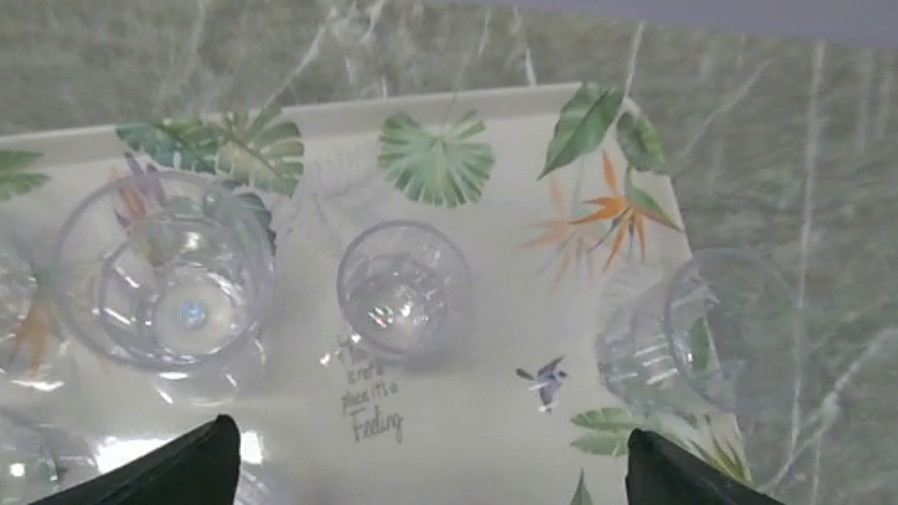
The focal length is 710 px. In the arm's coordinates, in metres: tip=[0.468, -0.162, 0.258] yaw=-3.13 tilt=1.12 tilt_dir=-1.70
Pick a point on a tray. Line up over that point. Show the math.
Tray: at (428, 498)
Spot straight below the gripper: (326, 482)
Offset right in the image ≈ 0.055 m
Offset up in the image ≈ -0.008 m
Image right, in the arm's axes = (cos(yaw), sin(yaw)) = (cos(-3.13), sin(-3.13)) = (-1.000, -0.012)
Image up, in the arm's axes = (-sin(yaw), cos(yaw)) = (0.012, -1.000)
Move = offset right * image right + offset up * image up = 0.055 * (-1.000, -0.012) + (-0.008) * (0.012, -1.000) = (-0.055, 0.007) m
New position = tip + move = (0.468, -0.162) + (-0.055, 0.007) = (0.413, -0.155) m
Distance to move = sqrt((-0.055)^2 + 0.007^2) = 0.055 m
Lined up before moving (within 0.02 m)? 0.055 >= 0.02, so no
